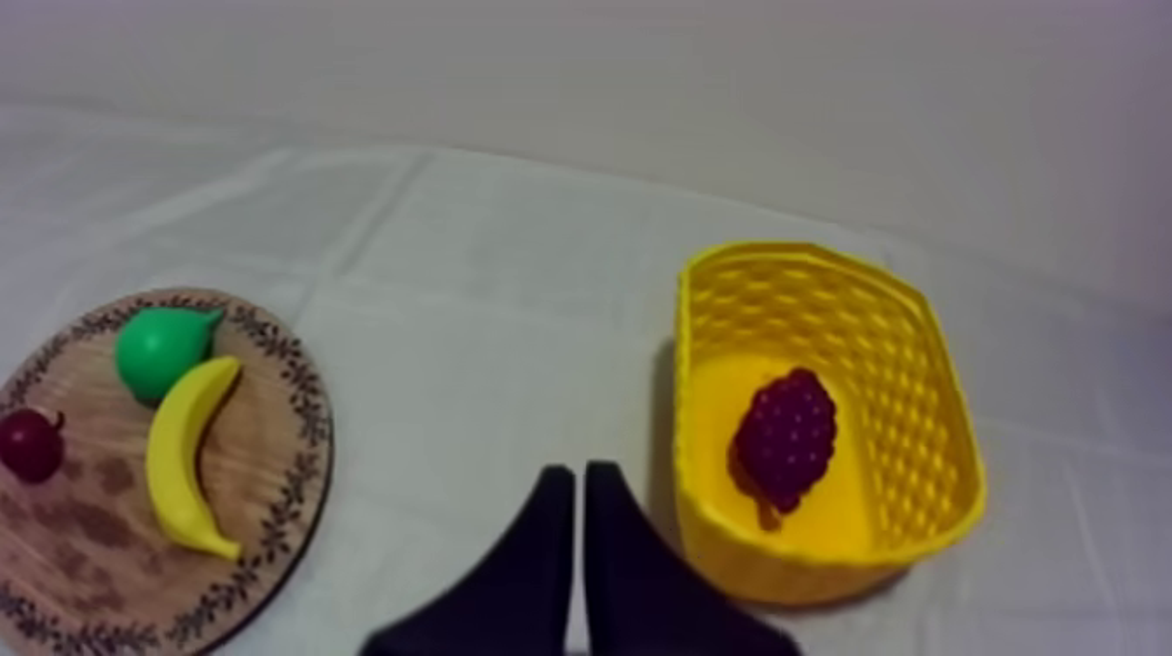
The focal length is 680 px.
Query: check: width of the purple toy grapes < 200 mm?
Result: yes
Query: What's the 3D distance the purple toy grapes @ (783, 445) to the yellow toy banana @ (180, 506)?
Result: roughly 359 mm
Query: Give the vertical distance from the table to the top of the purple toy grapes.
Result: roughly 56 mm
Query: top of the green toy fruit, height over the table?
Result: roughly 57 mm
